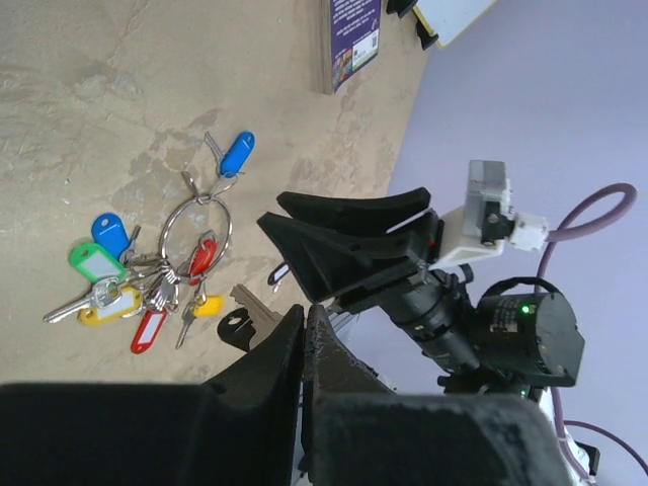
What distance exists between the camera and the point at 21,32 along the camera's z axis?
19.5cm

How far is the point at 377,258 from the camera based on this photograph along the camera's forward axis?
274mm

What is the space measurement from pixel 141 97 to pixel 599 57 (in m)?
0.737

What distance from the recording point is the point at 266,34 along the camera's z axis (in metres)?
0.345

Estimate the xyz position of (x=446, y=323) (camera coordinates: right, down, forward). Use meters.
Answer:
(0.092, 0.060, 0.309)

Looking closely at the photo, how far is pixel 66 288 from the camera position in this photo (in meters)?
0.269

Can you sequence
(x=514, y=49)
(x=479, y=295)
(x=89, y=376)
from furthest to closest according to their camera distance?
(x=479, y=295) → (x=514, y=49) → (x=89, y=376)

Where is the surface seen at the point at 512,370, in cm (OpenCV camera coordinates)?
(13.4, 9.0, 28.4)

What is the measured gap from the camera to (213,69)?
1.011 ft

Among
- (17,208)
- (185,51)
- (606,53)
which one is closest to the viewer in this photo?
(17,208)

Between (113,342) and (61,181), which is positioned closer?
(61,181)

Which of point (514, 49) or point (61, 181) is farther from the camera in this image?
point (514, 49)

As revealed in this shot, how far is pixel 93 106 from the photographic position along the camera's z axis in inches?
9.42

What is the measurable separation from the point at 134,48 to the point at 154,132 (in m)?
0.057

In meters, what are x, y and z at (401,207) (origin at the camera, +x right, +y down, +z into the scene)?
(0.055, -0.030, 0.301)

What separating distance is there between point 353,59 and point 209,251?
27.5cm

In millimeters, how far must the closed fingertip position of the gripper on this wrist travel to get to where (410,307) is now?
170

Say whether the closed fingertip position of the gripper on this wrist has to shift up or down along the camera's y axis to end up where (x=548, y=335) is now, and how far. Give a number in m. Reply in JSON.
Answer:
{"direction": "down", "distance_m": 0.034}

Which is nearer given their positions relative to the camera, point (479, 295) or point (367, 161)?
point (367, 161)

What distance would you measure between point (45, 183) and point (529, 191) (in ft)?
2.468

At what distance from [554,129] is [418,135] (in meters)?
0.248

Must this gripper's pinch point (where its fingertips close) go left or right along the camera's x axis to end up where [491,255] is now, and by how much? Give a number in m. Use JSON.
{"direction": "right", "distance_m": 0.115}

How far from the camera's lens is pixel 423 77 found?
78.2 centimetres

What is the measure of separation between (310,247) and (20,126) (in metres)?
0.188

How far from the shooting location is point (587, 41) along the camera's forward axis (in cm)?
66.0

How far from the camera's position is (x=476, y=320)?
0.295 metres

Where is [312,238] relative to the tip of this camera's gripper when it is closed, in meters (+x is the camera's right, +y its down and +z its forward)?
(-0.004, -0.031, 0.147)
